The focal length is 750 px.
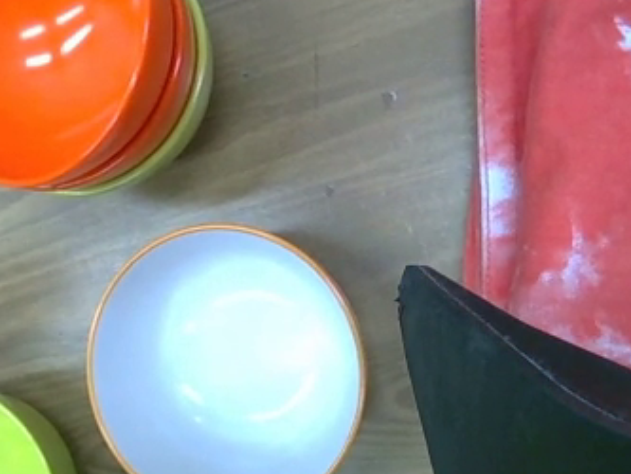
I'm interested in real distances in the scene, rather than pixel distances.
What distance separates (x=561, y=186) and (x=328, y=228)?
11.0cm

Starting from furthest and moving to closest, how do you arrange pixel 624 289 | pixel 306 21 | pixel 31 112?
pixel 306 21 → pixel 31 112 → pixel 624 289

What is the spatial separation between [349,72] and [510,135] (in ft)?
0.27

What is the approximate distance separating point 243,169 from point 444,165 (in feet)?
0.29

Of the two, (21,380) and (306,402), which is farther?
(21,380)

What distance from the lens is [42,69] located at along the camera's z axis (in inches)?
11.08

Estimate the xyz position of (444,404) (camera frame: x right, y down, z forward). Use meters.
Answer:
(0.021, 0.027, 0.127)

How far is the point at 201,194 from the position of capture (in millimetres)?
347

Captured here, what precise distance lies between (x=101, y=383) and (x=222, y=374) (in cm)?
5.6

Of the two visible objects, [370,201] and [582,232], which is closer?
[582,232]

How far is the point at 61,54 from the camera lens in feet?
0.92

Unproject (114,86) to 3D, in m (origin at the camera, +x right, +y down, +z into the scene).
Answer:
(-0.075, -0.056, 0.268)

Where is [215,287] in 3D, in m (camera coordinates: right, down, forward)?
(-0.044, 0.022, 0.327)

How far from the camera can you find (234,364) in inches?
13.02

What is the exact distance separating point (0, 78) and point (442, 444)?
9.26 inches

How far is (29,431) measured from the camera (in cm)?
30.4

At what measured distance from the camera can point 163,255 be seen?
0.30 m

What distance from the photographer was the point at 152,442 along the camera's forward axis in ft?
0.99

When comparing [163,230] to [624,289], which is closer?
[624,289]

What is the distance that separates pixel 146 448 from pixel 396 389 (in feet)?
0.35

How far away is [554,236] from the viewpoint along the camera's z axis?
0.830 feet

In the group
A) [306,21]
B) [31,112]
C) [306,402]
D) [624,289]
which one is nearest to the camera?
[624,289]

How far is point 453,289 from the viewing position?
132 mm
